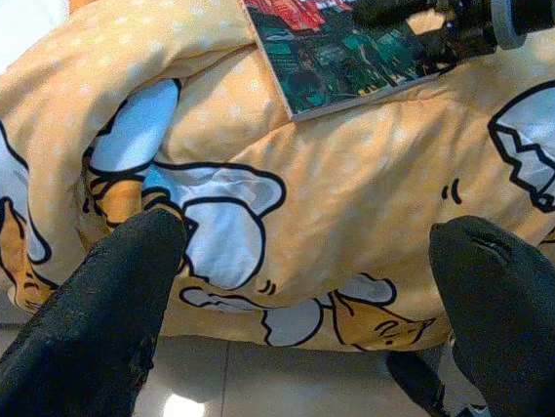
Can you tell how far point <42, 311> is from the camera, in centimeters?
6.1 centimeters
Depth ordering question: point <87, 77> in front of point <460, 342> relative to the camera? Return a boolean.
false
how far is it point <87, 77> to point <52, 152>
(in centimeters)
6.9 centimeters
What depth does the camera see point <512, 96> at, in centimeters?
34.5 centimeters
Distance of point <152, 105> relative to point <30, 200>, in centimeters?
13.7 centimeters
